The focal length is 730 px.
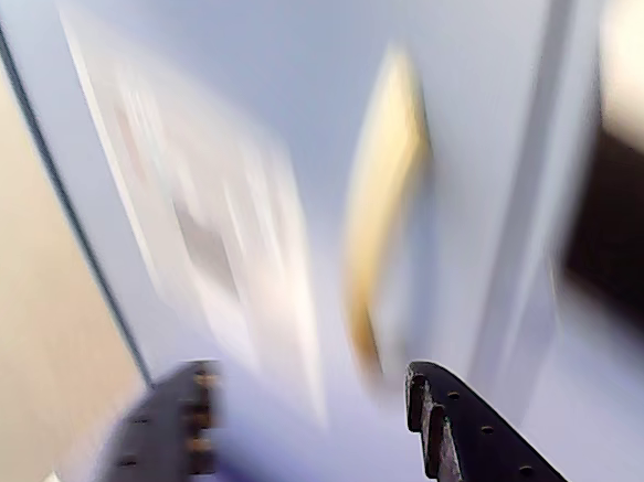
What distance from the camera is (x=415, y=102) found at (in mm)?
163

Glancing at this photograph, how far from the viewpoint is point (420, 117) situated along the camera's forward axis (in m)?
0.167

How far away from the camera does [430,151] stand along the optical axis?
170mm

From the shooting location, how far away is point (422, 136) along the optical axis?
0.169 meters

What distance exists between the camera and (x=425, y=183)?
0.582 feet

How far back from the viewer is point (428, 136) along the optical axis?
0.167m

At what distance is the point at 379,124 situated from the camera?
0.177 meters
